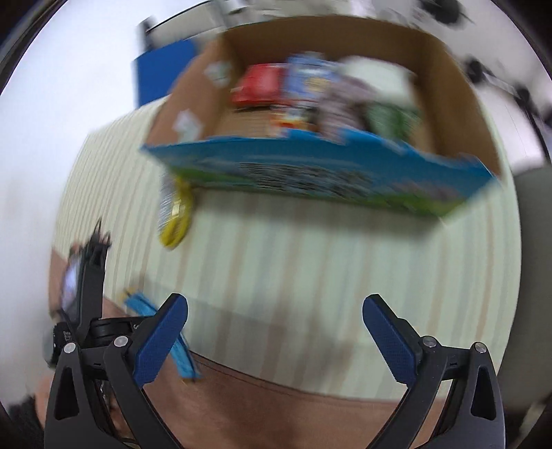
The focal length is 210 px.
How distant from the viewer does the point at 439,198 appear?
14.6 centimetres

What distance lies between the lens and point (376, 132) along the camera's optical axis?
0.565 ft

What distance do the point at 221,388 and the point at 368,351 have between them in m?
0.17

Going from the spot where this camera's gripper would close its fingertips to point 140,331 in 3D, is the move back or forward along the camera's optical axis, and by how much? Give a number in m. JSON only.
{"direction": "back", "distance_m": 0.061}

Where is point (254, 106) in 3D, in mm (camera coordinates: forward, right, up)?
(258, -29, 176)

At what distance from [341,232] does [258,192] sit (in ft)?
0.32

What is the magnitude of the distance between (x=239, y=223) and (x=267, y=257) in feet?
0.16

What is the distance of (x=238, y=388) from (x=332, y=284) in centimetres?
15.7

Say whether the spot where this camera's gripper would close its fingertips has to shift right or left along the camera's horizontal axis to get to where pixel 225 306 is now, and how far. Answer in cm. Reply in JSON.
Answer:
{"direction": "left", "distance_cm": 5.4}

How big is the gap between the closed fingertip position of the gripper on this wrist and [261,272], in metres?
0.08

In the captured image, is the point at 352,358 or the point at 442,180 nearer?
the point at 442,180

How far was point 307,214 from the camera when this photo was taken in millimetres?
209

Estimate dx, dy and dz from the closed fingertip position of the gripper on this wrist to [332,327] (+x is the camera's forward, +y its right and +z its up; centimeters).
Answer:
(5.4, 5.2, -5.2)

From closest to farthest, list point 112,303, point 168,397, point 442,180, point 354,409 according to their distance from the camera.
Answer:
point 442,180 < point 354,409 < point 168,397 < point 112,303

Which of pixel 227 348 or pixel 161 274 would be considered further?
pixel 161 274

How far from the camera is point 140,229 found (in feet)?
0.87

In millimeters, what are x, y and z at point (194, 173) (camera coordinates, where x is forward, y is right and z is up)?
(214, -88, 65)

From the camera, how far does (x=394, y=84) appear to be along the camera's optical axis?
0.516 feet

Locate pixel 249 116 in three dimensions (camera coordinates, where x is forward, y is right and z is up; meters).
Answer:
(0.252, -0.034, 0.154)

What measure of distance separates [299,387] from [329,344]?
0.06m

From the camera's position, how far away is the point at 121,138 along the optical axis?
337 millimetres

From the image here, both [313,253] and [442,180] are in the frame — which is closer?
[442,180]

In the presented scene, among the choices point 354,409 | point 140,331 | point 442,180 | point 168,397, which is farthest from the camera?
point 168,397

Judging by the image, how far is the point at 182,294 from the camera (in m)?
0.23

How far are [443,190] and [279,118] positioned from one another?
195 mm

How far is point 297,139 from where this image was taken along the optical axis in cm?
12.8

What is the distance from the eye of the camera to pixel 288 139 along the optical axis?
5.12 inches
